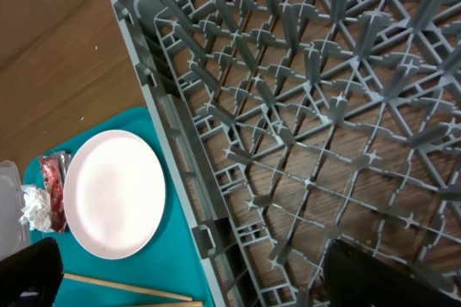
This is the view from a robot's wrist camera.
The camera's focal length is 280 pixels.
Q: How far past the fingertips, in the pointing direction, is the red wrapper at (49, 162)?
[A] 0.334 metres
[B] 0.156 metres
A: A
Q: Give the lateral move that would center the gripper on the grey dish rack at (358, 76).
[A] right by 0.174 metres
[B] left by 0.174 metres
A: A
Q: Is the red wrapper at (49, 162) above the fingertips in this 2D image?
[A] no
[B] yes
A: B
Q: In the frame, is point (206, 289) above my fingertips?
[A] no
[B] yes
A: A
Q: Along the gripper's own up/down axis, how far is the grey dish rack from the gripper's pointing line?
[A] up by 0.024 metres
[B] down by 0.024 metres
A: A
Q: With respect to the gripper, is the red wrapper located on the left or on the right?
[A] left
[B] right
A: A
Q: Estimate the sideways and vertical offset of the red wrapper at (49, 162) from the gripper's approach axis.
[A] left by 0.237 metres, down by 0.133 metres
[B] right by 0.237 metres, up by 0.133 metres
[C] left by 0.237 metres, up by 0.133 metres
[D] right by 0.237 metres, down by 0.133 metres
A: A
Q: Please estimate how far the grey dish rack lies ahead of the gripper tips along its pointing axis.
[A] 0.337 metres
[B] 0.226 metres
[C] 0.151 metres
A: B
